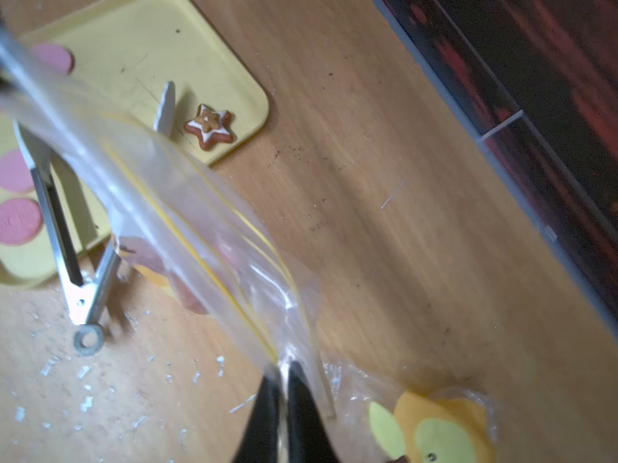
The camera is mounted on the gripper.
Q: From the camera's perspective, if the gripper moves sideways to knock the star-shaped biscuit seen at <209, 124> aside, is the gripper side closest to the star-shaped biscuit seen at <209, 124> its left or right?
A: Left
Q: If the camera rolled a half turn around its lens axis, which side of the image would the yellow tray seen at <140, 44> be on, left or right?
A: Right
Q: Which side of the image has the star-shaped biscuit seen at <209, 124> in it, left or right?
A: Left
